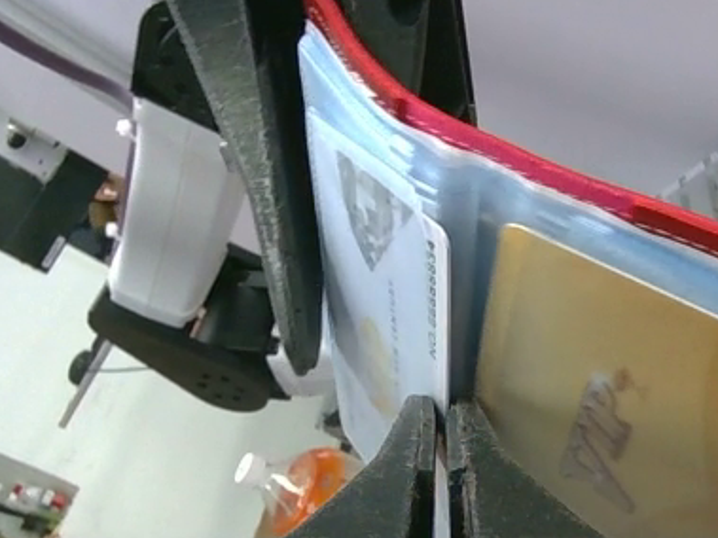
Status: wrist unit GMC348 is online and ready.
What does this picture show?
A close-up from a gripper's camera shows a red-edged holder with clear pockets containing a white card and a gold card, with a black and white robot arm and a bottle of orange liquid behind.
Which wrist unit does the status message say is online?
The wrist unit that is online is GMC348.
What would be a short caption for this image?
Robot grippers at a card holder
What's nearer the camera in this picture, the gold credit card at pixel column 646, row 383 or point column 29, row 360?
It looks like the gold credit card at pixel column 646, row 383 is nearer.
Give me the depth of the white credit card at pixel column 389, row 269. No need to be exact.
Approximately 0.15 meters.
